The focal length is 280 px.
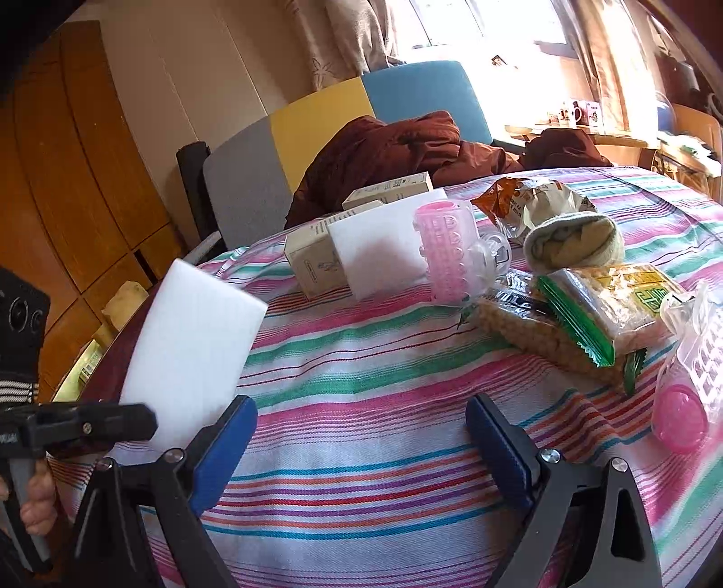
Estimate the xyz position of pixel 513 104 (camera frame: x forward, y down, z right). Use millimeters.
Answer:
(751, -874, 624)

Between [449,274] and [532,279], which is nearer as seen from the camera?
[532,279]

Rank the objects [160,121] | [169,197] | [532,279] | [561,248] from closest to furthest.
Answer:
[561,248]
[532,279]
[160,121]
[169,197]

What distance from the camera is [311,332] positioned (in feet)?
0.662

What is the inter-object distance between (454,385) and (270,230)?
102.6 centimetres

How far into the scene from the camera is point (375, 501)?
0.305 feet

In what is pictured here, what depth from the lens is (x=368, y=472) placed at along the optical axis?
104mm

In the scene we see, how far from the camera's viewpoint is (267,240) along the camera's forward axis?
457 mm

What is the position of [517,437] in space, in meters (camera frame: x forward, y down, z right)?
(0.075, 0.039, 0.051)

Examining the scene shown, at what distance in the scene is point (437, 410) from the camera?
11.9cm

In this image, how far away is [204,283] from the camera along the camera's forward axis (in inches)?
4.82

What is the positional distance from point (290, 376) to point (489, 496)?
0.132m

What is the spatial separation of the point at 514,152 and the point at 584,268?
30.81 inches

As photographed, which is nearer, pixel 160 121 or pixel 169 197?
pixel 160 121

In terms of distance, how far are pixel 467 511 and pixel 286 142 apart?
1085 mm

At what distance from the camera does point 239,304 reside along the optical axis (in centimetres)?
12.9

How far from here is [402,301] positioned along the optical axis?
197 millimetres

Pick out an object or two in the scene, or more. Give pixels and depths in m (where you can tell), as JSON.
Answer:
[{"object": "snack bag", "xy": [529, 199], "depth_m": 0.166}, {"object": "yellow sponge", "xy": [122, 303], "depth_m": 0.274}, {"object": "gold tray", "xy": [86, 362]}, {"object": "pink plastic roller", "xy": [448, 253], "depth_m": 0.156}, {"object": "rolled sock", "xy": [574, 242], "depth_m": 0.107}]
